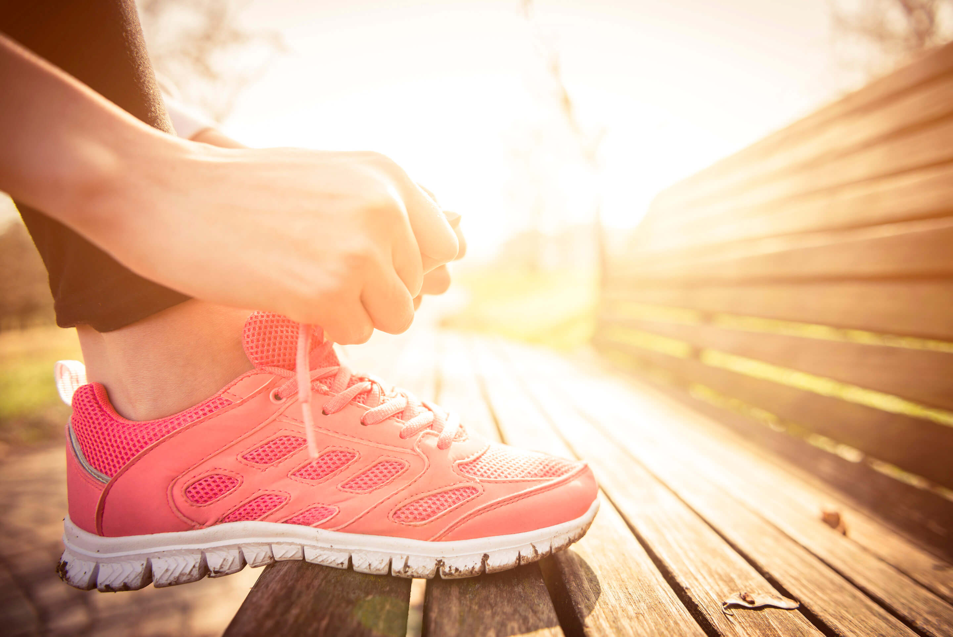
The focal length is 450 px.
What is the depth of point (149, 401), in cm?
22.7
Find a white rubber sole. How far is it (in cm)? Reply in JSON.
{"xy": [293, 544], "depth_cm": 22.1}
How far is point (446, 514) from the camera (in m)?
0.230
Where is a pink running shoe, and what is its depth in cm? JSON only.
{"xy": [305, 480], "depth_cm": 23.0}
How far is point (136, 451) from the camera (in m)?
0.218
